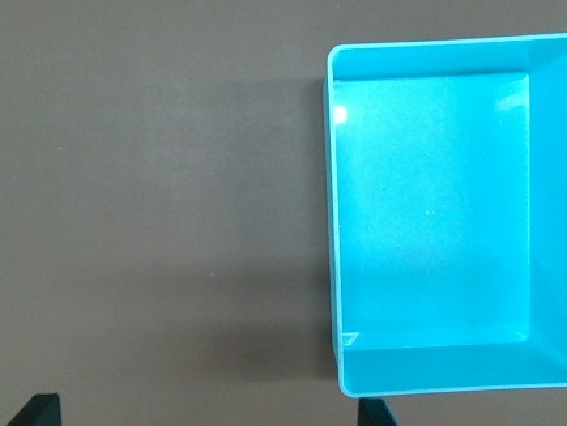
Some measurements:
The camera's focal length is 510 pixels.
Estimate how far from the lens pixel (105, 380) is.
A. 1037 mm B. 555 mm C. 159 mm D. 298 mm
B.
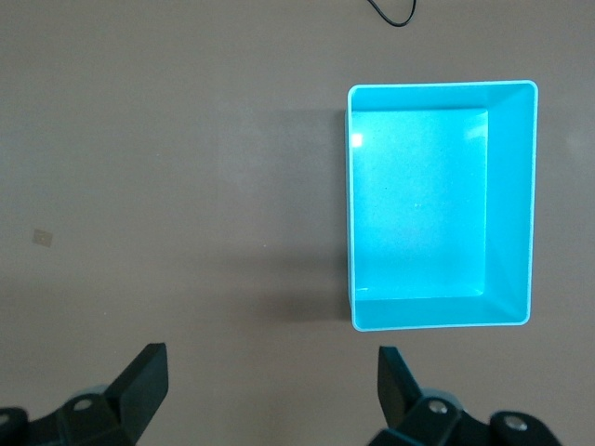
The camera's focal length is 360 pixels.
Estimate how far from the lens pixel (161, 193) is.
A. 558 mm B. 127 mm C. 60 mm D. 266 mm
A.
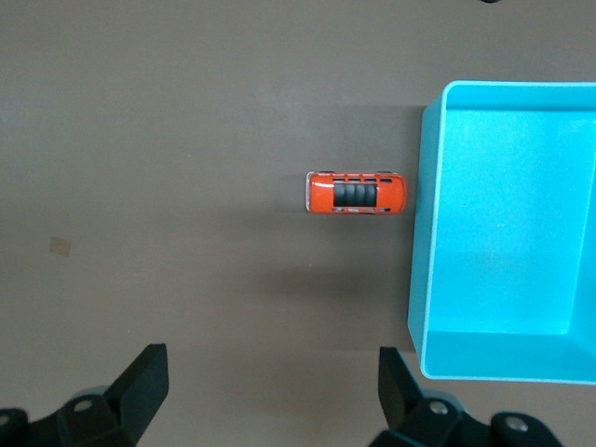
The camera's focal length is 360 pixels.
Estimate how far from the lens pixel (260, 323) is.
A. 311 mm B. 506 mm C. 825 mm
B.
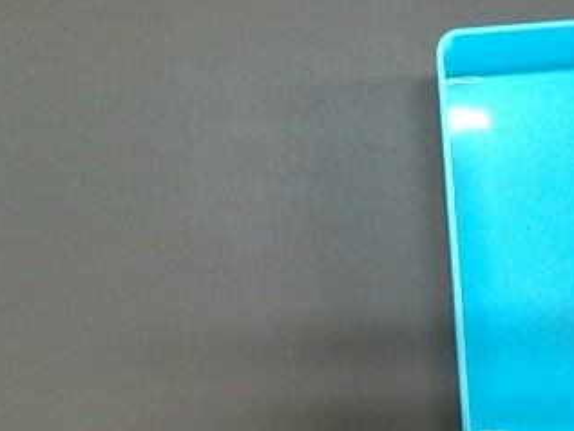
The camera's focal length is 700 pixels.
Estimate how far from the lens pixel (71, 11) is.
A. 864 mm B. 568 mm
B.
